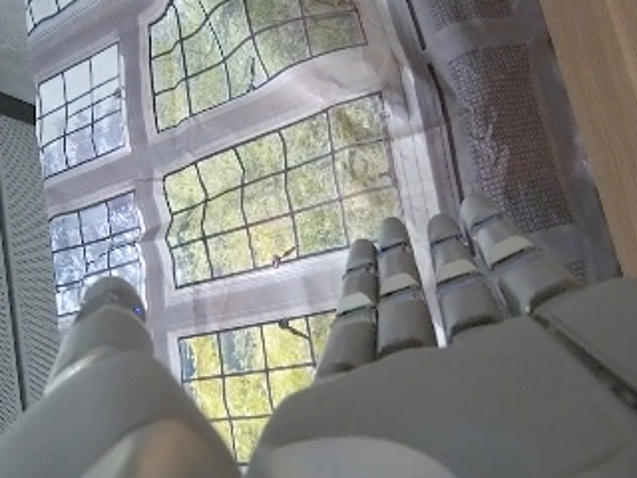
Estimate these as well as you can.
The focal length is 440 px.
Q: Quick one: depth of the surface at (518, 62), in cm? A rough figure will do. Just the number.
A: 52
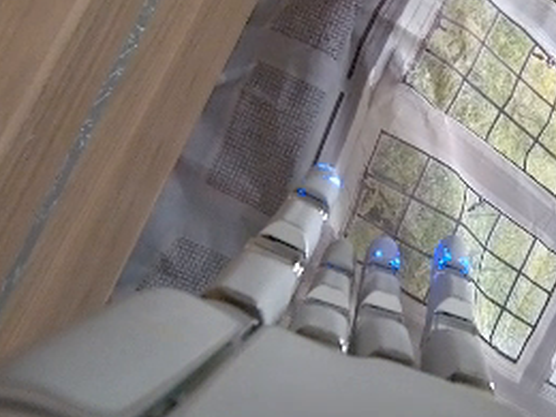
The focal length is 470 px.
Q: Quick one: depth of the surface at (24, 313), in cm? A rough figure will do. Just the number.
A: 47
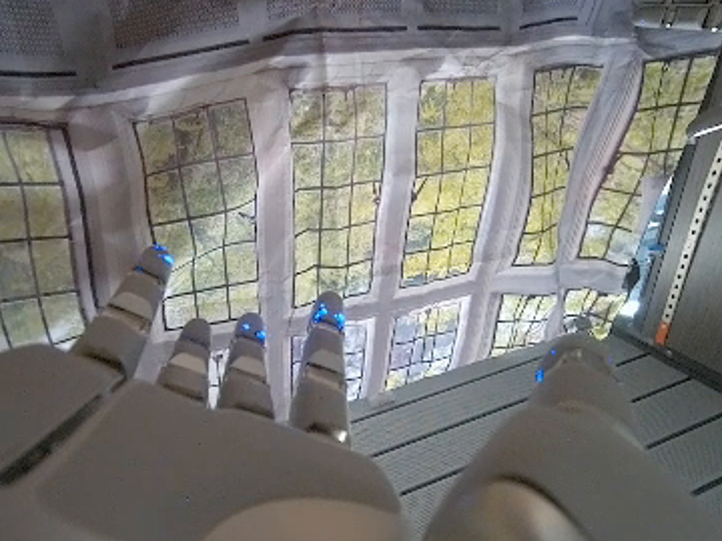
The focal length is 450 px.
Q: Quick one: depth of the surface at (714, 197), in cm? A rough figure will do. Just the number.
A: 209
